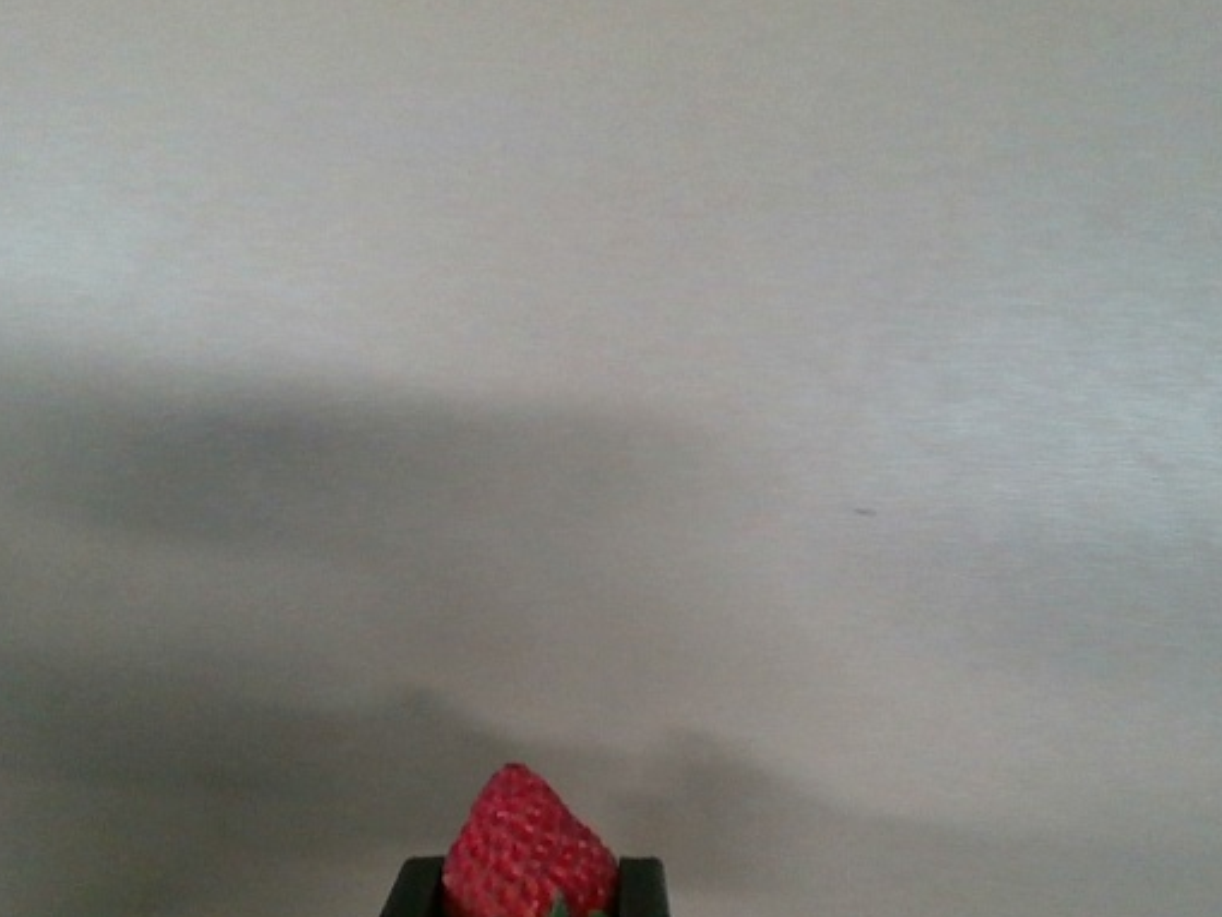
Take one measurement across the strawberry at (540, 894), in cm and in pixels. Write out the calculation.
Actual span ≈ 2.7 cm
Endpoints: (442, 894), (615, 894)
Span in pixels = 615 - 442 = 173 px
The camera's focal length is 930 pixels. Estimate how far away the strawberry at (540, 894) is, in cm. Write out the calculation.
Depth = focal length · actual span / span in pixels = 930 · 2.7 / 173 = 14.5 cm
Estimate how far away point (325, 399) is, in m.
0.203
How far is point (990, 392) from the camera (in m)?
0.187
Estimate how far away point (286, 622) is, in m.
0.212
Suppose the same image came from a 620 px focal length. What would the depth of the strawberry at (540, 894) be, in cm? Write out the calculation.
Depth = focal length · actual span / span in pixels = 620 · 2.7 / 173 = 9.7 cm
